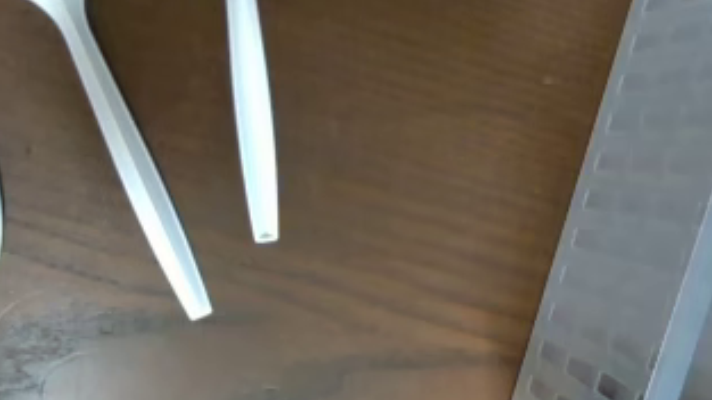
The surface at x=5, y=285 lies at roughly 0.226 m from the camera.
From where the picture was taken, the surface at x=62, y=310 is about 0.231 m away.
From the viewpoint of this photo, the surface at x=92, y=271 is 0.232 m away.
From the lens, the surface at x=101, y=30 is about 0.228 m away.
The surface at x=426, y=119 appears at a camera distance of 0.256 m.
